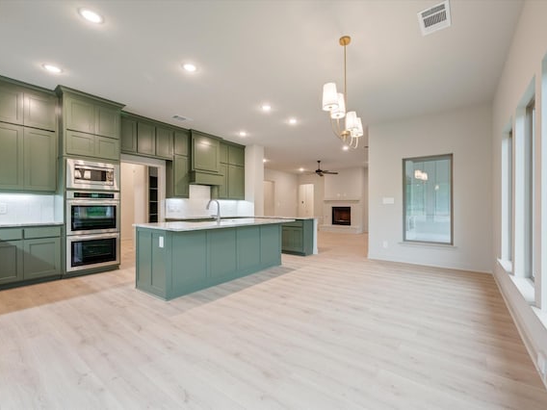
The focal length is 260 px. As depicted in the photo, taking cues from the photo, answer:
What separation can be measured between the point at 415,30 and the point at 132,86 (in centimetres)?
373

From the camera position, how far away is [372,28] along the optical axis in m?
2.60

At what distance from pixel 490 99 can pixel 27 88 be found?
7.24 m

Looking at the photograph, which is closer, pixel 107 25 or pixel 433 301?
pixel 107 25

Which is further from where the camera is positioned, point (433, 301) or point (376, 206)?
point (376, 206)

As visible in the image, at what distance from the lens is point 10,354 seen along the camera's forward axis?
197 cm

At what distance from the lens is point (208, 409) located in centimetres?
145

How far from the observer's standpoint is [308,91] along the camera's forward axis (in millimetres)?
4054

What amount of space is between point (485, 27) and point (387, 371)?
10.8 ft

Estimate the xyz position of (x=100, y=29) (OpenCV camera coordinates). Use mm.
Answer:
(-1740, -1767, 2604)

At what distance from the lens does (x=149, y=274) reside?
3349mm

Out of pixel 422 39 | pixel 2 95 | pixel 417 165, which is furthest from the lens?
pixel 417 165

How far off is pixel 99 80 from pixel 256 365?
4149mm

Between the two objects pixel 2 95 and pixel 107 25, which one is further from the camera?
pixel 2 95

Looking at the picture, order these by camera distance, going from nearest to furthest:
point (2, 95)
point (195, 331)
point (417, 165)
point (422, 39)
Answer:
1. point (195, 331)
2. point (422, 39)
3. point (2, 95)
4. point (417, 165)

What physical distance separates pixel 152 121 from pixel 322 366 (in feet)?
17.6

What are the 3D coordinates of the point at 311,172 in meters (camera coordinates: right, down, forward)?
(1.91, -1.62, 13.12)

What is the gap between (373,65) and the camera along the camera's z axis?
330 centimetres

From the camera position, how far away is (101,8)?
232cm

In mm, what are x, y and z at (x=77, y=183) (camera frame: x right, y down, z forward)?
(-3057, -337, 4032)

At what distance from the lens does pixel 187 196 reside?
615 centimetres

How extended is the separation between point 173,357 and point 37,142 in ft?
13.1

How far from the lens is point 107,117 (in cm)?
439
